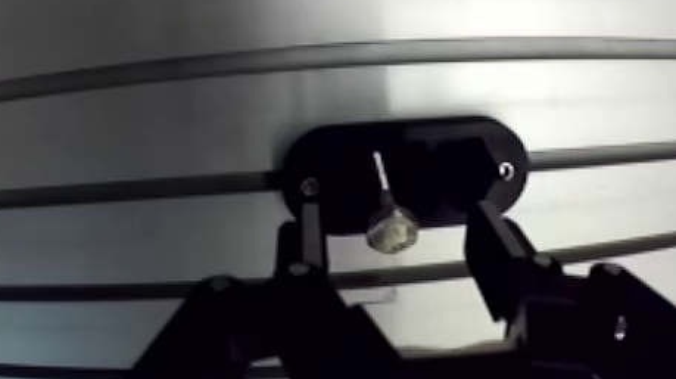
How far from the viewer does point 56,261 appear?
240 millimetres

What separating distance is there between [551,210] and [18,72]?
24.6 centimetres

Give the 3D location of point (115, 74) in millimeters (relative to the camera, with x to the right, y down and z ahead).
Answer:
(-93, -48, 220)

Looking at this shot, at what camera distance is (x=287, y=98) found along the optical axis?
0.224 m

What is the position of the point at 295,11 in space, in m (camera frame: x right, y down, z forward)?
(-0.016, -0.069, 0.212)

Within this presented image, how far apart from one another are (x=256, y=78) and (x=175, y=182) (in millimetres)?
59

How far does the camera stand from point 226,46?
0.214 meters

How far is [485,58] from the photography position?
0.748 feet

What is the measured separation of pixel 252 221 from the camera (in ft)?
0.792

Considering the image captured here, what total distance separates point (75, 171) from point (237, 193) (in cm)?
7.2

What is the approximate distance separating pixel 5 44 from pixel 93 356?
158 mm

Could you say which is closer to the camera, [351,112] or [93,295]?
[351,112]

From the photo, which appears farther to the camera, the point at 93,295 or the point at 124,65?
the point at 93,295

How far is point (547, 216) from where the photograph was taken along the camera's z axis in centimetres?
25.3

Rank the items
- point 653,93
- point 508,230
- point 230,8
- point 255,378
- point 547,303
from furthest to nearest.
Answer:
point 255,378 > point 653,93 > point 230,8 > point 508,230 > point 547,303

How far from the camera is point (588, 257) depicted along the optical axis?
10.56 inches

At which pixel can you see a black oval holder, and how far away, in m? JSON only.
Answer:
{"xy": [444, 160], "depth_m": 0.228}

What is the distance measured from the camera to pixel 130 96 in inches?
8.58
